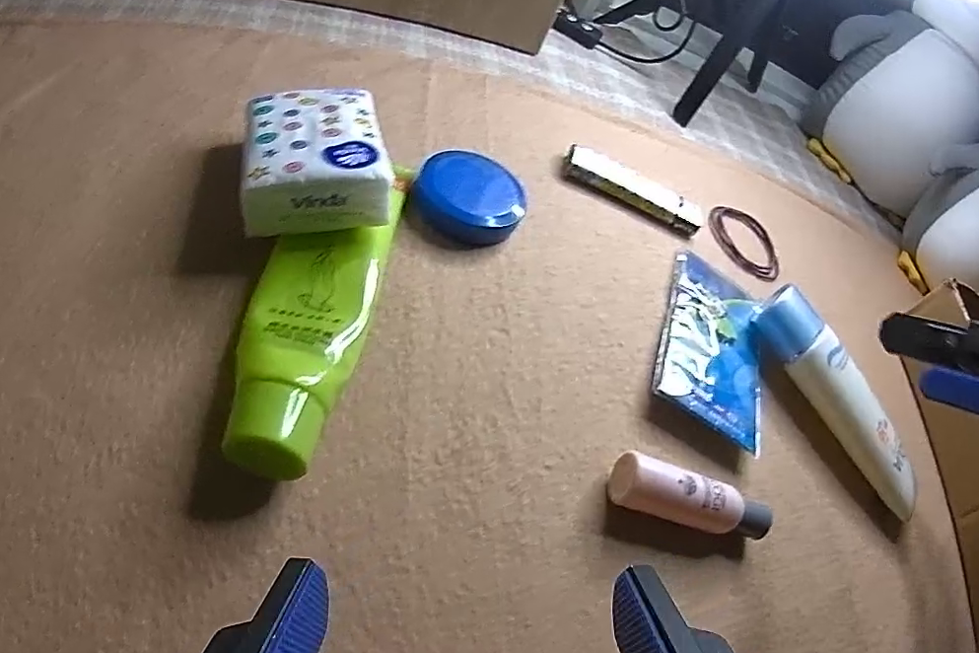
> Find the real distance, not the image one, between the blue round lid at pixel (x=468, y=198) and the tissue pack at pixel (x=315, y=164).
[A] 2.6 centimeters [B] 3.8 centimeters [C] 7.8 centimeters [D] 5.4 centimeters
C
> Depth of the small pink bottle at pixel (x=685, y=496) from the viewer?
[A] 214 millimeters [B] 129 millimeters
A
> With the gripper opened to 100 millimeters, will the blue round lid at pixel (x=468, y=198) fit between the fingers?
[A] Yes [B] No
A
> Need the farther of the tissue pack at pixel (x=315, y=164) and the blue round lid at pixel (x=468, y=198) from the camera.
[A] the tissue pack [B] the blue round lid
B
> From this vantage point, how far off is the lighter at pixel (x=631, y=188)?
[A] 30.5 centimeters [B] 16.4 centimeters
A
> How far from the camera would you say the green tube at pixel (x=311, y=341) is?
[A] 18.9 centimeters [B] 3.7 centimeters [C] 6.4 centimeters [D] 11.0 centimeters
A
